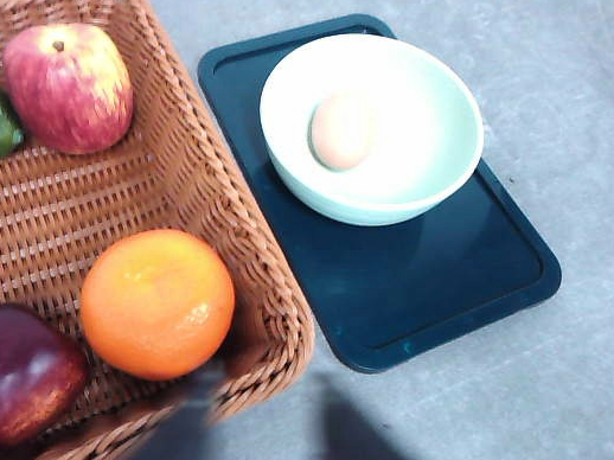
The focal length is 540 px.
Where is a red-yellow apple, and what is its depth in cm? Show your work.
Location: (69, 84)
Endpoints: (63, 24), (75, 152)
Size in the image = √((75 − 63)² + (152 − 24)²) = 129 px
Real size ≈ 7.4 cm
Depth = focal length × real size / size in the image = 540 × 7.4 / 129 = 31.0 cm
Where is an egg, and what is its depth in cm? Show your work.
Location: (341, 131)
Endpoints: (341, 95), (341, 170)
Size in the image = 170 − 95 = 75 px
Real size ≈ 5.4 cm
Depth = focal length × real size / size in the image = 540 × 5.4 / 75 = 38.9 cm
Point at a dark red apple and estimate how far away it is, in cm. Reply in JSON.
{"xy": [4, 376], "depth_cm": 23.2}
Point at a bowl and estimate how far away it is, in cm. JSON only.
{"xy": [409, 152], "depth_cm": 37.3}
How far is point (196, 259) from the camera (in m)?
0.262
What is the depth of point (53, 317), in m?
0.305
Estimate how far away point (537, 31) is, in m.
0.467
